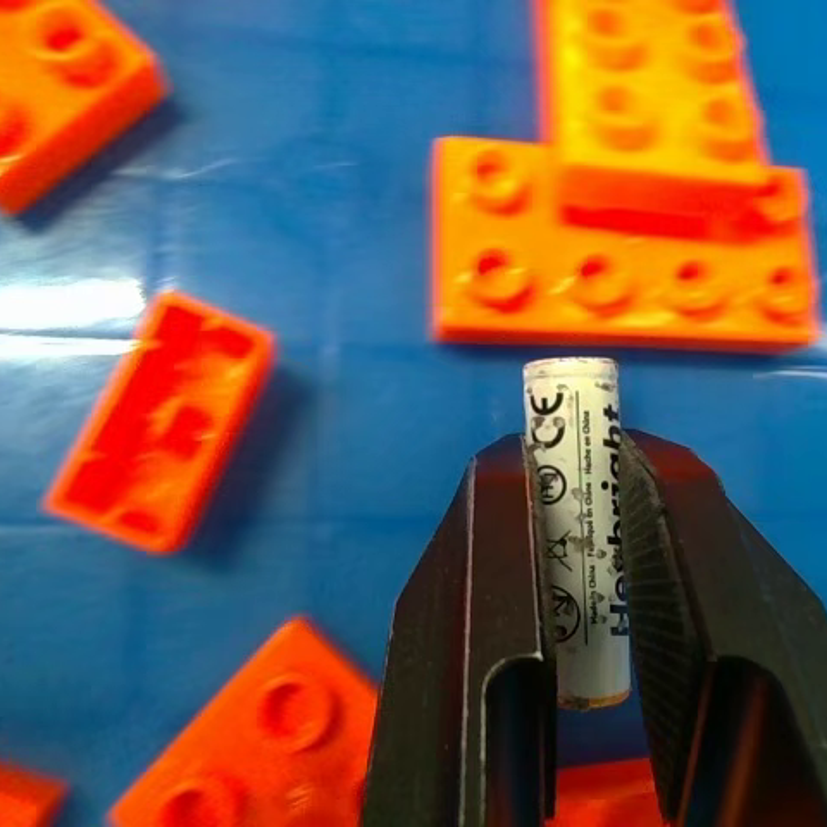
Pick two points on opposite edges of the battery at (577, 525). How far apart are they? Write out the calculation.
Actual size ≈ 4.7 cm
Endpoints: (570, 360), (586, 709)
Apparent size = sqrt((586 - 570)^2 + (709 - 360)^2) = 349 px
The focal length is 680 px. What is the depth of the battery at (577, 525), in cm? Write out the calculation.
Depth = focal length * actual size / apparent size = 680 * 4.7 / 349 = 9.2 cm
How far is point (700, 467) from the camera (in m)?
0.083
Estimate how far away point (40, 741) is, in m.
0.090
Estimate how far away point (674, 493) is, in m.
0.077
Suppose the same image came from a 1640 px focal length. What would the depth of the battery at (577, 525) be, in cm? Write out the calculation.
Depth = focal length * actual size / apparent size = 1640 * 4.7 / 349 = 22.1 cm
